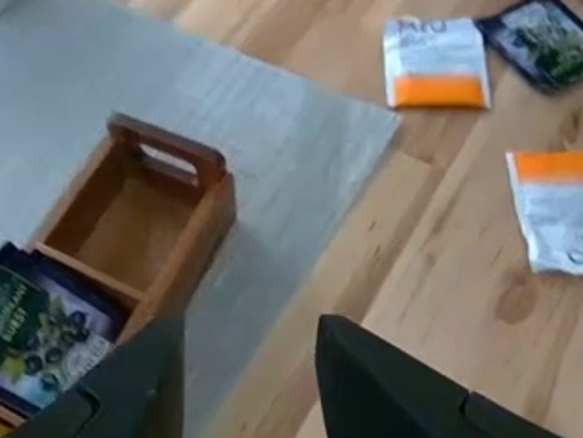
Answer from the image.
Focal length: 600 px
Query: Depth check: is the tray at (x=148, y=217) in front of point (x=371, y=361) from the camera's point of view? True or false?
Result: false
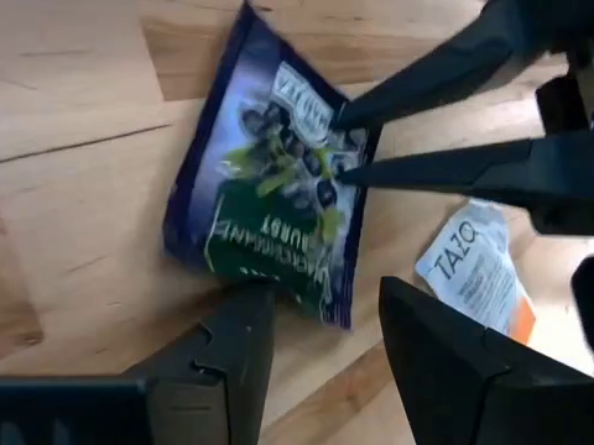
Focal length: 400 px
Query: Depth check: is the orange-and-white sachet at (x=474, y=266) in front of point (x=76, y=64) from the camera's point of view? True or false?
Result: false
